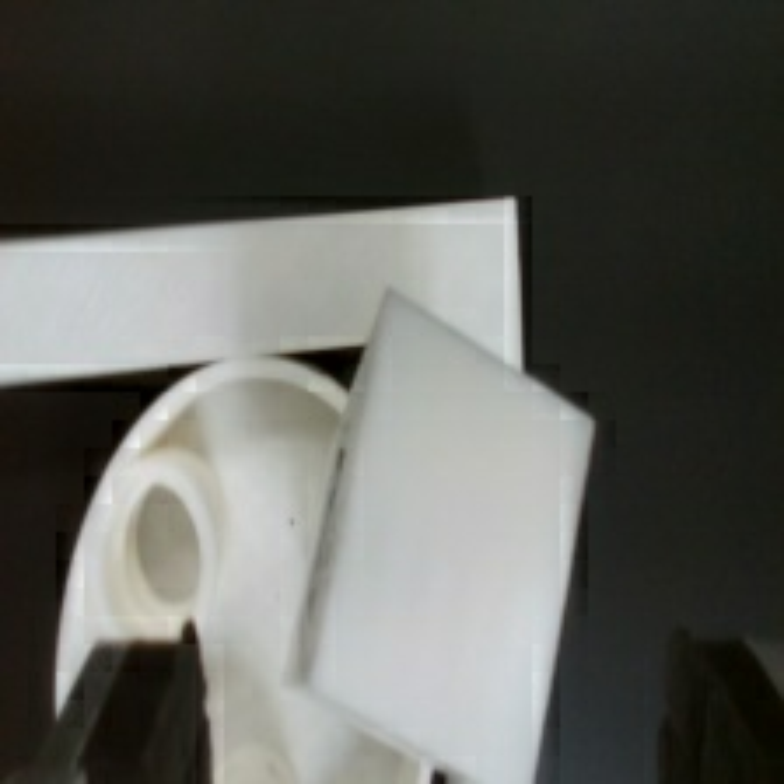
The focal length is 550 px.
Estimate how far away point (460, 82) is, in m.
0.178
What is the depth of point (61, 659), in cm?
14.4
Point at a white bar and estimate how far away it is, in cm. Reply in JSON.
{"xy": [246, 281], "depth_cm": 14.6}
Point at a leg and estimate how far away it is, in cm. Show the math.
Location: (439, 544)
Edges: (331, 514), (570, 568)
Size in the image = sqrt((570 - 331)^2 + (568 - 514)^2) = 245 px
True size: about 3.6 cm
Distance = focal length * true size / size in the image = 550 * 3.6 / 245 = 8.1 cm
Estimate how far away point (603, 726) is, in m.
0.189
